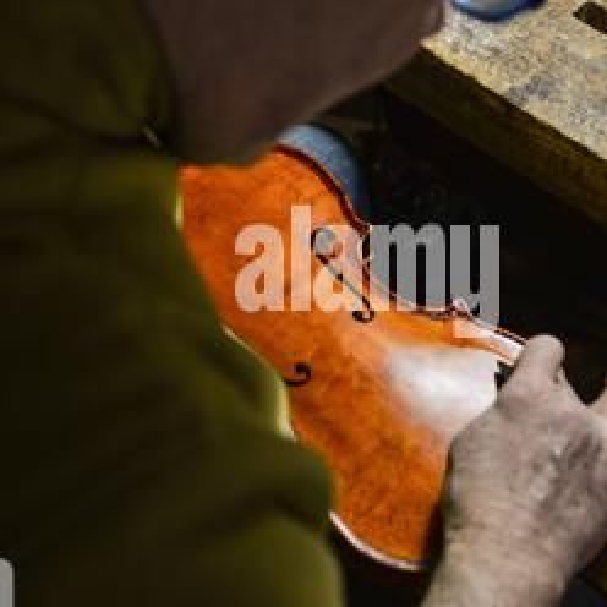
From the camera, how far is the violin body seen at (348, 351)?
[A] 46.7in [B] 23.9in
A
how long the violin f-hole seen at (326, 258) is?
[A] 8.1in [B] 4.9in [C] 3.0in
C
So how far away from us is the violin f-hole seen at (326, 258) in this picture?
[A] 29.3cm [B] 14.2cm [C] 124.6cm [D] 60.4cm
C
